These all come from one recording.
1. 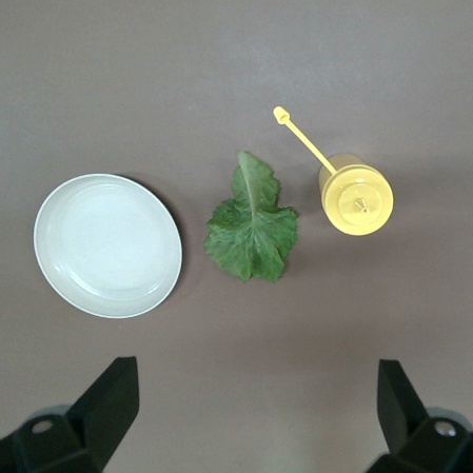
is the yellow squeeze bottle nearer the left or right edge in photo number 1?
Right.

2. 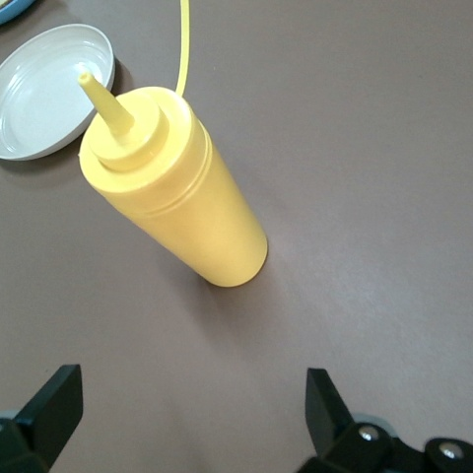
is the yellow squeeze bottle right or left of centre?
Left.

